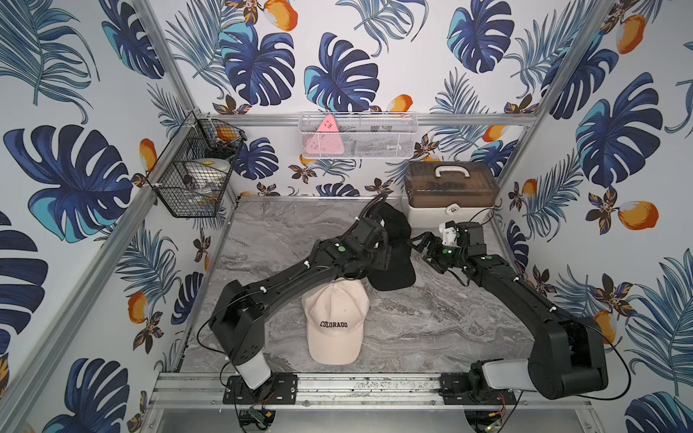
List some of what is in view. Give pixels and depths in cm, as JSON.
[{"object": "black wire basket", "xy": [191, 181], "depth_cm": 85.8}, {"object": "aluminium base rail", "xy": [325, 391], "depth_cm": 77.0}, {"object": "pink triangle card", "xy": [325, 141], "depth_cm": 88.5}]
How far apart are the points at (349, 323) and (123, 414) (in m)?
0.593
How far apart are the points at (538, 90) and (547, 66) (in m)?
0.074
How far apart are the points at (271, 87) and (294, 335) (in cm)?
80.4
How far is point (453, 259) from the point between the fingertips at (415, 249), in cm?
15.3
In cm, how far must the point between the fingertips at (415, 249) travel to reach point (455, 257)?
16.2
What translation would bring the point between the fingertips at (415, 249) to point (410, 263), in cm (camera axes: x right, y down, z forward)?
2.0, 6.3, 15.3
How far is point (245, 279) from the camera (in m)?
0.985
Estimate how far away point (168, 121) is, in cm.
82.8
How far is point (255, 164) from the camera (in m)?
1.136
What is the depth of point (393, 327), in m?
0.875
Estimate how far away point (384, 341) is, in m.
0.849
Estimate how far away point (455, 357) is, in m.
0.819
